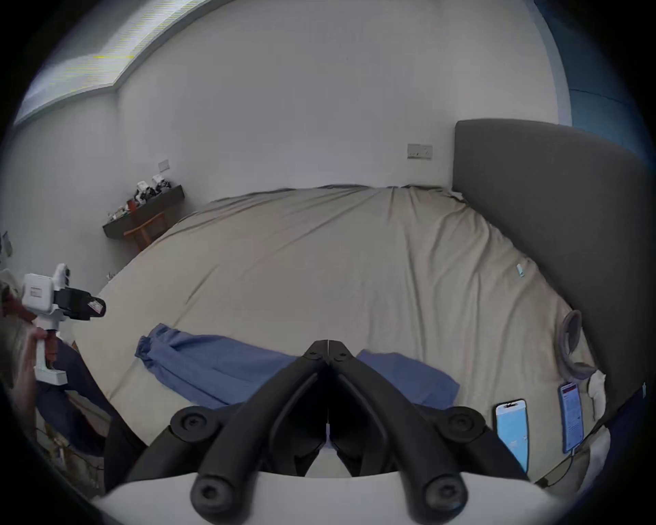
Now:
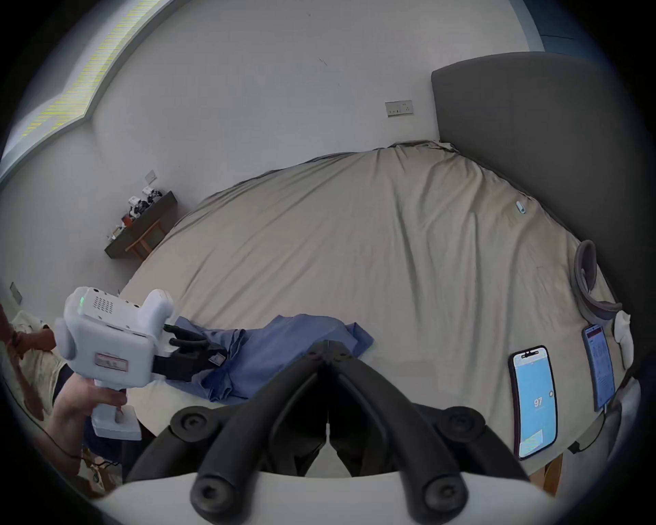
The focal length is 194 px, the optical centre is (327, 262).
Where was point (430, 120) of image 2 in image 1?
[446, 168]
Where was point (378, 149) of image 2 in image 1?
[392, 188]
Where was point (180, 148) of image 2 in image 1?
[199, 145]
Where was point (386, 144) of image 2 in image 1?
[401, 184]
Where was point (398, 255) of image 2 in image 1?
[408, 307]
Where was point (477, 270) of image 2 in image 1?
[475, 330]
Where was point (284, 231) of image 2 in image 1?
[298, 261]
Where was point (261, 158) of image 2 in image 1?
[277, 174]
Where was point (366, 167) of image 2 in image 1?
[380, 207]
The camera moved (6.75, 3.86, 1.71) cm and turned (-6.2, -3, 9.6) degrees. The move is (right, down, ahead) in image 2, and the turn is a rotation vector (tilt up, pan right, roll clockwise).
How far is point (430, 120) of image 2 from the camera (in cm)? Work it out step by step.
In image 1: (446, 168)
Lens distortion: too large to triangulate
Depth ≈ 94.2 cm
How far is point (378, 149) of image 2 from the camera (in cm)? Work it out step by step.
In image 1: (392, 188)
Lens distortion: too large to triangulate
Depth ≈ 108.8 cm
